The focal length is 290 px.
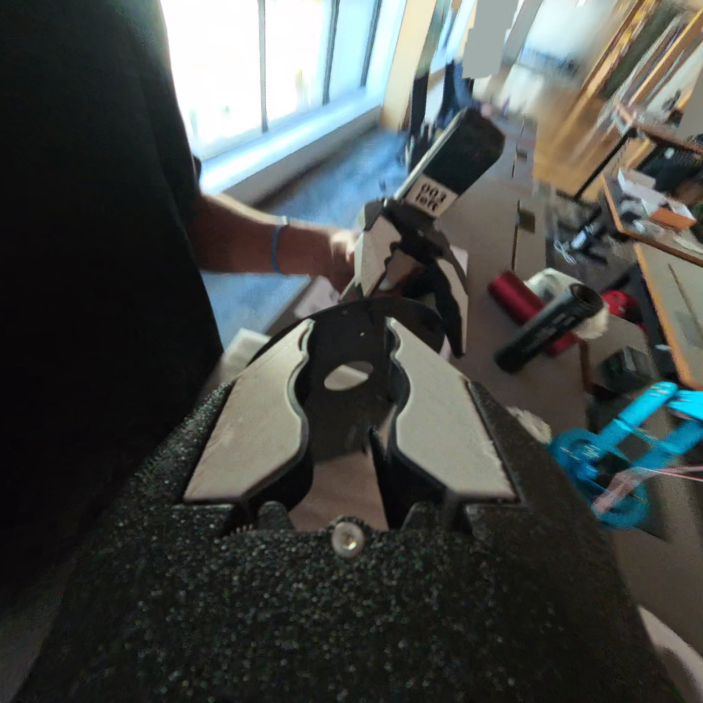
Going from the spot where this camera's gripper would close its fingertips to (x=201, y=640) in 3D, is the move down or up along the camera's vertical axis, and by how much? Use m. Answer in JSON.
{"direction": "down", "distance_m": 0.055}

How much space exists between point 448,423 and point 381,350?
0.125 meters

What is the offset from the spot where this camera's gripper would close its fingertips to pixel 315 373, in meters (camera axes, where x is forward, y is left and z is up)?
(0.050, 0.024, -0.030)

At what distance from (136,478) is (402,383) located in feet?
0.245

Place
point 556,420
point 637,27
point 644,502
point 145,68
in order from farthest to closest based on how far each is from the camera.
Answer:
point 637,27, point 556,420, point 644,502, point 145,68

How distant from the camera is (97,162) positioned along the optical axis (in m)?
0.180

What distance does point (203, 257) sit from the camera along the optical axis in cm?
38.4

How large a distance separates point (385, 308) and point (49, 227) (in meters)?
0.197

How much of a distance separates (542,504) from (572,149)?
21.874ft

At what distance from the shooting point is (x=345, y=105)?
3564 mm

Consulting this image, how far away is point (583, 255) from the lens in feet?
10.718

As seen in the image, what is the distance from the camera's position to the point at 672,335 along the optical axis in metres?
1.351

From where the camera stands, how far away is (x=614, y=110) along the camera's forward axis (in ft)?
11.186

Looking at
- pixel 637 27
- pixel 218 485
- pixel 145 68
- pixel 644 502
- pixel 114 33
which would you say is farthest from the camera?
pixel 637 27

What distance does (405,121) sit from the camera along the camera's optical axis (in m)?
4.507

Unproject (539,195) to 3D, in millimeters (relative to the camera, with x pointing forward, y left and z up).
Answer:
(4117, -2630, 2180)

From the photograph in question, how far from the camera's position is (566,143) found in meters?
4.783

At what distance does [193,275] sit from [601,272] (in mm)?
4072

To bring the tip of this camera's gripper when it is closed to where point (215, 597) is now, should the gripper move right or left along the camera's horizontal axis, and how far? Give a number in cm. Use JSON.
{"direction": "left", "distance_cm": 2.0}

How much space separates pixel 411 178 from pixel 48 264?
0.887 feet

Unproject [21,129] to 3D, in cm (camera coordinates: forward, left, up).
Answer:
(14.3, 16.0, 10.7)

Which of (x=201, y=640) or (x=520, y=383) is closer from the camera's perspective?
(x=201, y=640)

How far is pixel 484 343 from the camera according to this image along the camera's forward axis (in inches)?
23.03

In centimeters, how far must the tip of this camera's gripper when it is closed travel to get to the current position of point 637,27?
806.9

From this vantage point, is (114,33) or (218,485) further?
(114,33)

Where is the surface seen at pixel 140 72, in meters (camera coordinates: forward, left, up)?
(0.197, 0.141, 0.186)
